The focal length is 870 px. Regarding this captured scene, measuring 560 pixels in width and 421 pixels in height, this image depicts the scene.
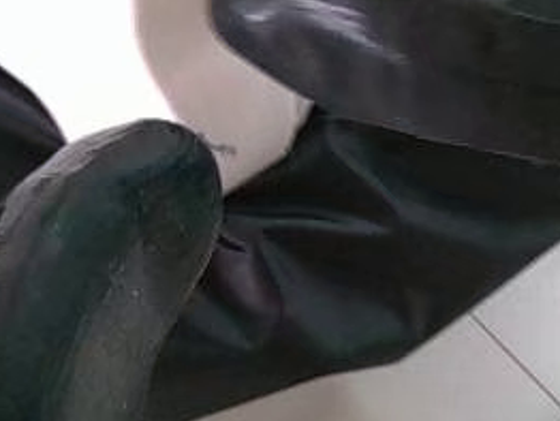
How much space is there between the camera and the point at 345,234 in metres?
0.264

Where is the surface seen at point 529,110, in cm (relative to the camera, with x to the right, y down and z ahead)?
(4.0, -1.6, 13.8)

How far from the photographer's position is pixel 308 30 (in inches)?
5.43

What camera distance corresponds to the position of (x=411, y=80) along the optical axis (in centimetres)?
14.0

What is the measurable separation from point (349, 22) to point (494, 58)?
0.95 inches

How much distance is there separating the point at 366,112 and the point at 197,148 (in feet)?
0.175

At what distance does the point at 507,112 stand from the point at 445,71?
1.2 centimetres

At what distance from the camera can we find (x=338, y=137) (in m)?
0.258

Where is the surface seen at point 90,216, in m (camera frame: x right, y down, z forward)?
(-0.016, 0.000, 0.075)

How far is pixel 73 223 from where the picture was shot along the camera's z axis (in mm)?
74

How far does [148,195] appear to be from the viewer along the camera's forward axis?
0.271 ft

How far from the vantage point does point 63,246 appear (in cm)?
7.2

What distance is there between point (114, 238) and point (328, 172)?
18.6cm

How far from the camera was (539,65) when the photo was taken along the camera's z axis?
135 millimetres

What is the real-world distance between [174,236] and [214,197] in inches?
0.56

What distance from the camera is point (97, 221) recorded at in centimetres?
7.5

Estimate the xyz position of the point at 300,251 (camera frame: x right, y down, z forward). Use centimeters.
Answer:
(0.6, 1.2, 26.4)
